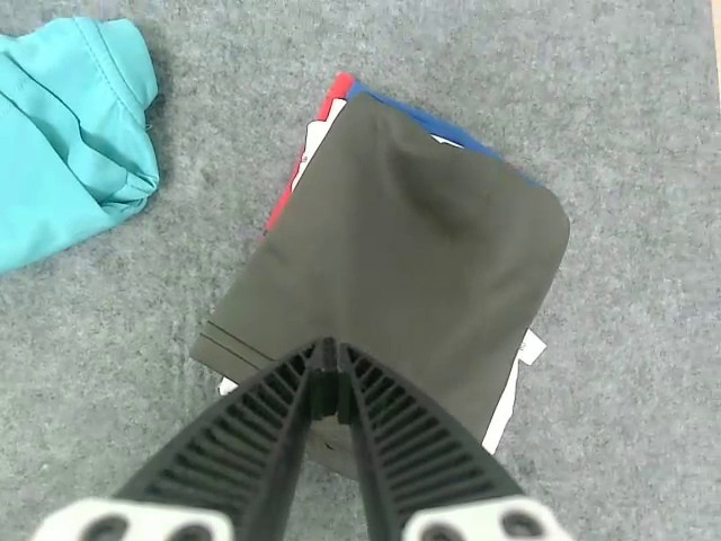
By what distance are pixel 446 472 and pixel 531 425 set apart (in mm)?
288

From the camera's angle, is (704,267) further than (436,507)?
Yes

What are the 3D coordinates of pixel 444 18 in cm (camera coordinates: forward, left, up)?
(34.7, -5.0, 17.2)

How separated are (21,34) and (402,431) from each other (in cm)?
31.3

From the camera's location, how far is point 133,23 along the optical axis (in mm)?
293

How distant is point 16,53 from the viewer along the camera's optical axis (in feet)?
0.887

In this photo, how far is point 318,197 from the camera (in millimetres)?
260

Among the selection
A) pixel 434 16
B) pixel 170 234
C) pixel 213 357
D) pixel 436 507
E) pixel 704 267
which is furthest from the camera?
pixel 704 267

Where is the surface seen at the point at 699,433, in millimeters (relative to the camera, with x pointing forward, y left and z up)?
(387, -249, -123)

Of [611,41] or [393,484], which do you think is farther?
[611,41]

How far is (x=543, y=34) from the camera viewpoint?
37.0 centimetres

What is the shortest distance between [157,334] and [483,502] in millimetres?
246

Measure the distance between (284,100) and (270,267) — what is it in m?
0.116

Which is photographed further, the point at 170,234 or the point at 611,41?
the point at 611,41

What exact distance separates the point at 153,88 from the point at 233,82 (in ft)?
0.149

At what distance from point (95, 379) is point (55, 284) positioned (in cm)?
5.5

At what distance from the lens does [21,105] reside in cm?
27.0

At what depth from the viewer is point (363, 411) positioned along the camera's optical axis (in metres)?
0.105

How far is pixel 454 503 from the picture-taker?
8.1 cm

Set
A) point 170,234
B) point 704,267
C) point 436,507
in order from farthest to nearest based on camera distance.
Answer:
point 704,267
point 170,234
point 436,507

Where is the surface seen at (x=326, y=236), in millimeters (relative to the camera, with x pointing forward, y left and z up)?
(258, 23, 18)

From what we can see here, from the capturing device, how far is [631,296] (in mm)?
380

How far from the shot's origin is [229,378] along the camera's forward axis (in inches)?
9.77
